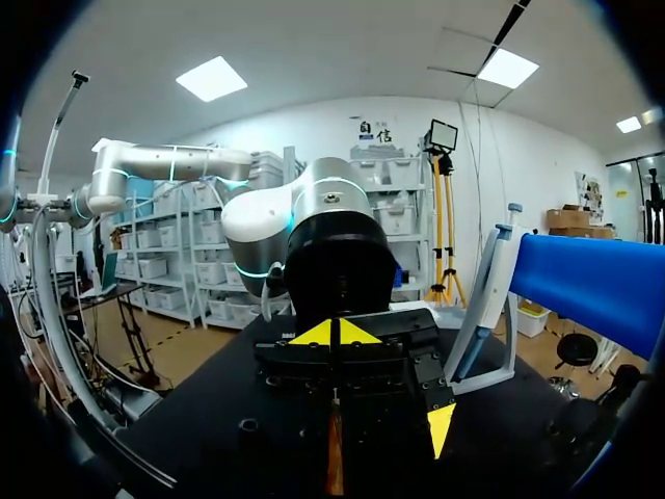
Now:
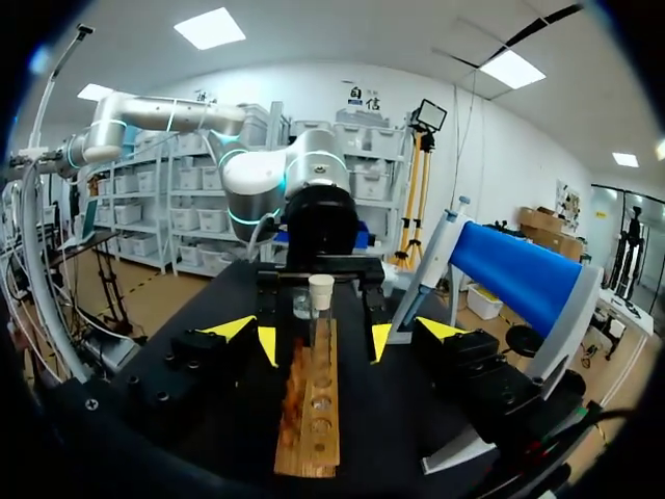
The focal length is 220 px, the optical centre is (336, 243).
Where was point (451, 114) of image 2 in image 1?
[462, 132]
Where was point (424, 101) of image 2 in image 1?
[433, 121]
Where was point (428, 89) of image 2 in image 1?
[434, 111]
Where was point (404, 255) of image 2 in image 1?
[441, 287]
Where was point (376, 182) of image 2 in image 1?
[401, 215]
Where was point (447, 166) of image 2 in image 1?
[468, 186]
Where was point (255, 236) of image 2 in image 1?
[265, 291]
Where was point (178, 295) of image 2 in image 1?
[208, 349]
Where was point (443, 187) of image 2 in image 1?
[468, 209]
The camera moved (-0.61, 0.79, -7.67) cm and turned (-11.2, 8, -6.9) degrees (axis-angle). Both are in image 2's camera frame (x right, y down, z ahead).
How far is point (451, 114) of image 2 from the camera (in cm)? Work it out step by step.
Match in image 1: (462, 132)
Lens distortion: too large to triangulate
Estimated depth ≈ 210.3 cm
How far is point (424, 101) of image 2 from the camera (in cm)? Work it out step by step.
Match in image 1: (433, 121)
Lens distortion: too large to triangulate
Estimated depth ≈ 130.2 cm
